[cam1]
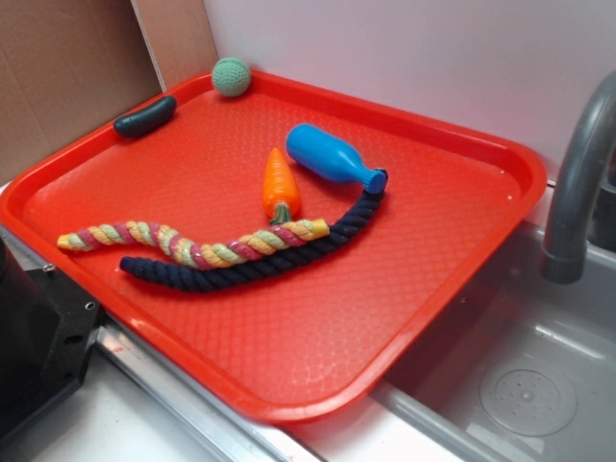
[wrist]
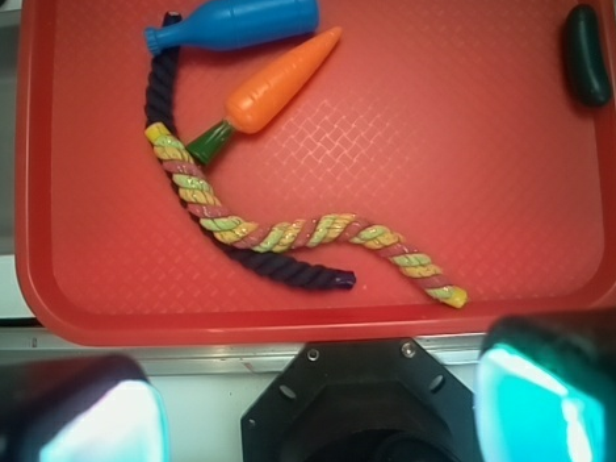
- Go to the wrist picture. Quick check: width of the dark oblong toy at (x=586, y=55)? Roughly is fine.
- approximately 24 millimeters
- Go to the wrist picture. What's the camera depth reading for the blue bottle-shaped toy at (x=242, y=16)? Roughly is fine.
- approximately 262 millimeters
